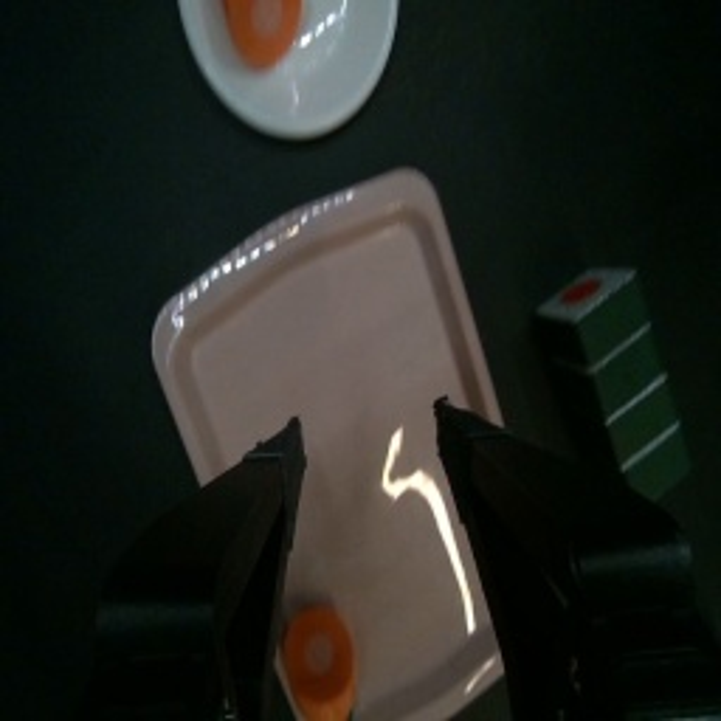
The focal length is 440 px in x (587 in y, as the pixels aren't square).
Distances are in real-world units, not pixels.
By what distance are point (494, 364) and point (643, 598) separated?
0.207 metres

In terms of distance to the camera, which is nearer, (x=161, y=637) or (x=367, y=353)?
(x=161, y=637)

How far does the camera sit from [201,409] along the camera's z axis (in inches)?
9.40

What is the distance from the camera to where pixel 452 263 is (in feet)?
0.835

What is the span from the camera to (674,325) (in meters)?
0.296

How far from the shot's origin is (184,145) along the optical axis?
227mm

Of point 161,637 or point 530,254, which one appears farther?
point 530,254

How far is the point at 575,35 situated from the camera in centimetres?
26.0

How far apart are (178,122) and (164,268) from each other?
57 millimetres

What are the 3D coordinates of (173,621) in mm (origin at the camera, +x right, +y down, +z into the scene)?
(-30, 30, 69)

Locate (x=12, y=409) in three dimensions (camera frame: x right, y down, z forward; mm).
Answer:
(-181, 18, 227)

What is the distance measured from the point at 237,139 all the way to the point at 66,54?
86 mm

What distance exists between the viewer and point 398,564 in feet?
0.866

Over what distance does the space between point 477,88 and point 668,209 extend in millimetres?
144

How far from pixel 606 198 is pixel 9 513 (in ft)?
1.212

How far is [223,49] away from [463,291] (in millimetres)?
160

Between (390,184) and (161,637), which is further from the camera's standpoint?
(390,184)

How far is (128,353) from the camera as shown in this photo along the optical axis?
232 mm

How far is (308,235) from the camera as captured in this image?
237 mm

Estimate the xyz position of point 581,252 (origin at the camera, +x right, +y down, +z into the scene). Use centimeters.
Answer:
(13.9, -5.3, 27.8)

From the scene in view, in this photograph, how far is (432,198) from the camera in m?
0.252
